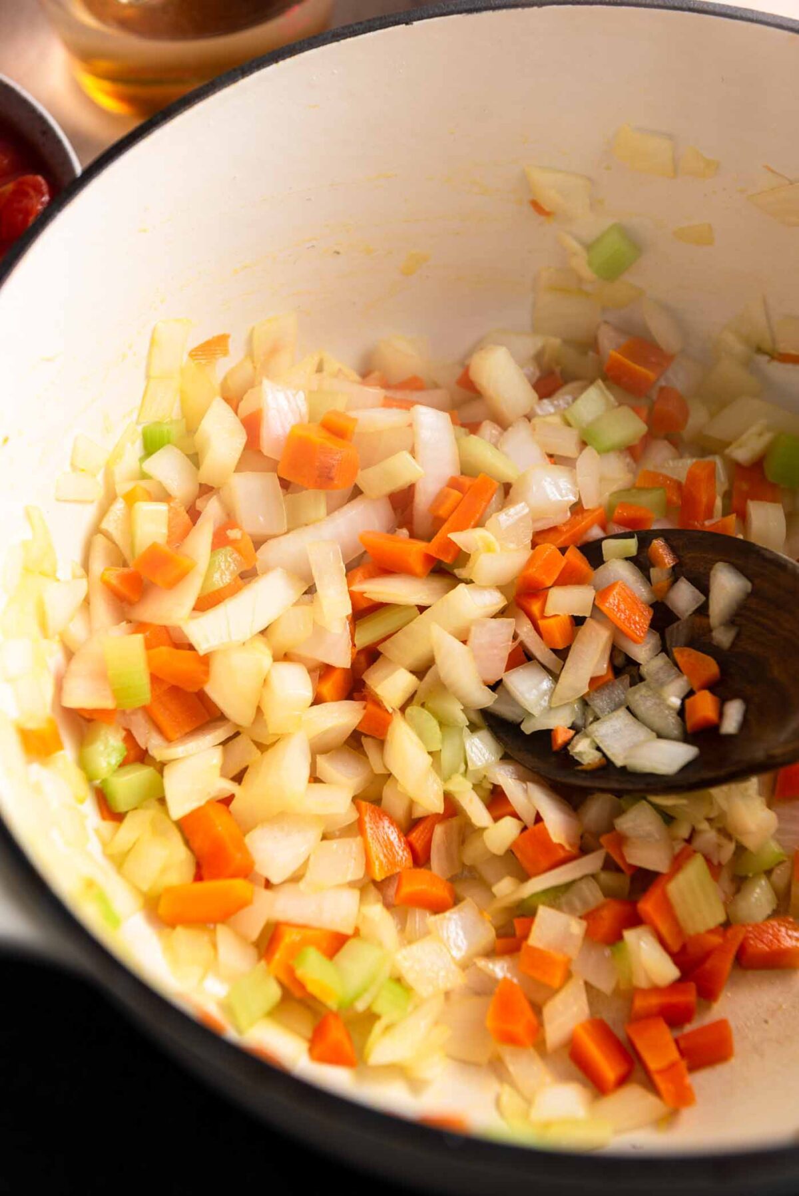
- gripper opening for the chopped celery @ x=696, y=897 (m): 0.008
